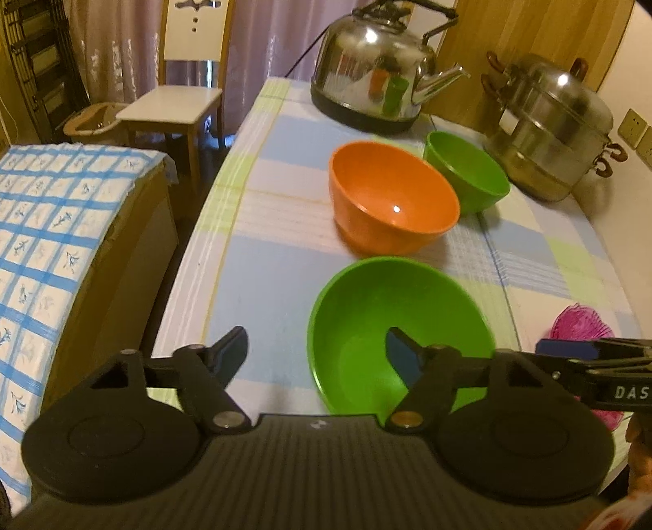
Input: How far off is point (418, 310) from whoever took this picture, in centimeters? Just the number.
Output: 25.2
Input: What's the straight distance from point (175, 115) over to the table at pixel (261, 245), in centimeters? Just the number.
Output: 108.1
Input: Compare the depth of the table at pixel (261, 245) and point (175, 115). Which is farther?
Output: point (175, 115)
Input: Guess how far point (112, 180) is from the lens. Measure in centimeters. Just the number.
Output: 68.1
